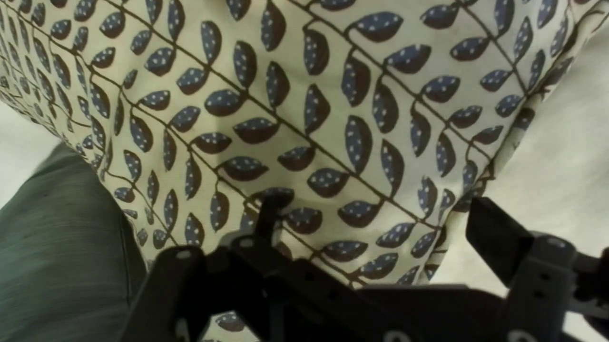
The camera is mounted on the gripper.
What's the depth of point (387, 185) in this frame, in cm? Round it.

16 cm

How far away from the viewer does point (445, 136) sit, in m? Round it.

0.16 m

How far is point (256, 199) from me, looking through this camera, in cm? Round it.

16 cm

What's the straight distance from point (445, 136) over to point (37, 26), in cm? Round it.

24 cm

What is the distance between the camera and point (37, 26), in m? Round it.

0.21 m

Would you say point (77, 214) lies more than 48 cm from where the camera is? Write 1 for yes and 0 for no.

0

